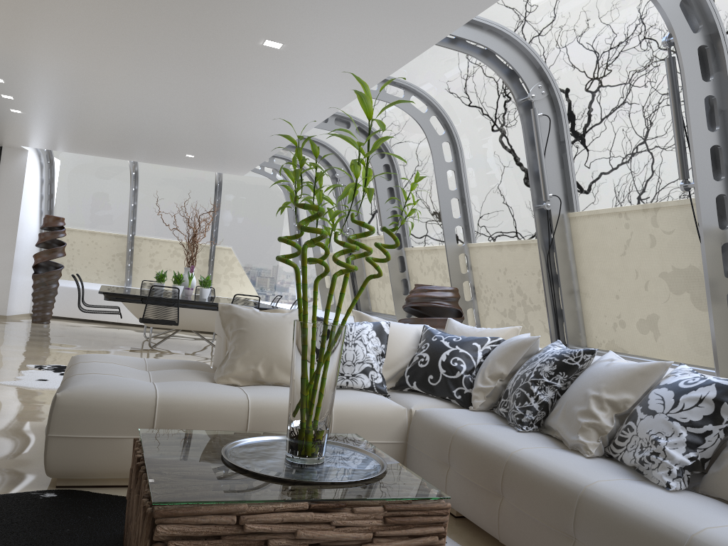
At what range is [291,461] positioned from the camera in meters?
2.32

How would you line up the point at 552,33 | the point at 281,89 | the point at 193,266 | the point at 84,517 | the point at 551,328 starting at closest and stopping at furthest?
the point at 84,517
the point at 552,33
the point at 551,328
the point at 281,89
the point at 193,266

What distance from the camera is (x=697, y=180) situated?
373 centimetres

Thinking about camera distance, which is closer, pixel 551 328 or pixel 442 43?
pixel 442 43

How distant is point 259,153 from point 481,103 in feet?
12.9

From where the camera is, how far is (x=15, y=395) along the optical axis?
485 cm

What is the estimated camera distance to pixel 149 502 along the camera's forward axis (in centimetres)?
185

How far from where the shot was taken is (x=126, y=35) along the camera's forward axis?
4.98 meters

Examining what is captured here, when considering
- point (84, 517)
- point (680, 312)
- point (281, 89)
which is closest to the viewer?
point (84, 517)

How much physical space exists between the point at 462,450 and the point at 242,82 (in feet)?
13.7

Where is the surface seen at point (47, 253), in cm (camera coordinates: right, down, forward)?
(-525, -32, 1047)

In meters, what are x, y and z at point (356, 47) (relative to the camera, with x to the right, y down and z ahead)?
(-0.06, -1.69, 4.71)

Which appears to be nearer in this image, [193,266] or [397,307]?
[397,307]

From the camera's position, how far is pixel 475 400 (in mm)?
3535

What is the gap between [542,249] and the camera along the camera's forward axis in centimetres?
519

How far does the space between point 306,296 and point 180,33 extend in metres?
3.37

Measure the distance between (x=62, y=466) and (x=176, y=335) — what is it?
8.40m

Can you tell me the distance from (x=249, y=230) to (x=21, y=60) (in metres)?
6.67

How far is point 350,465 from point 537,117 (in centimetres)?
358

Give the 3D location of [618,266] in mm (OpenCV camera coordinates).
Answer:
(1913, -51, 4746)

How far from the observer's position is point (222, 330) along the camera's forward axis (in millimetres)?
4123

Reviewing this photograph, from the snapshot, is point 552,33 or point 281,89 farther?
point 281,89

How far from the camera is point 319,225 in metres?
11.3
